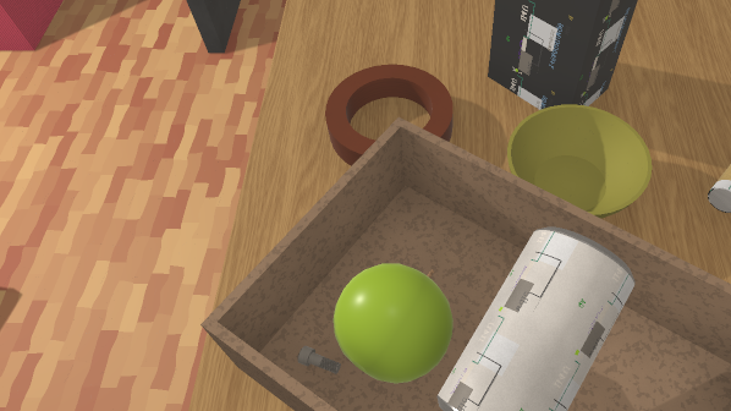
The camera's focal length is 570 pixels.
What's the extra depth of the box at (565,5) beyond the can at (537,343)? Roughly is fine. The box at (565,5) sits 13 centimetres further back.
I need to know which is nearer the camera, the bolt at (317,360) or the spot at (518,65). The bolt at (317,360) is closer.
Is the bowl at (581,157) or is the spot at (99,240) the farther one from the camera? It's the spot at (99,240).
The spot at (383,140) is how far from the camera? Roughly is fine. Close to 42 centimetres.
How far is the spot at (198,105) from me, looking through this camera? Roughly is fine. That's 194 centimetres.
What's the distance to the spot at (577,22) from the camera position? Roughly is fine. 42 centimetres or so.
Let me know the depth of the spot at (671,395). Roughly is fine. The spot at (671,395) sits about 36 centimetres away.
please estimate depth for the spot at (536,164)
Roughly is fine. That's 48 centimetres.
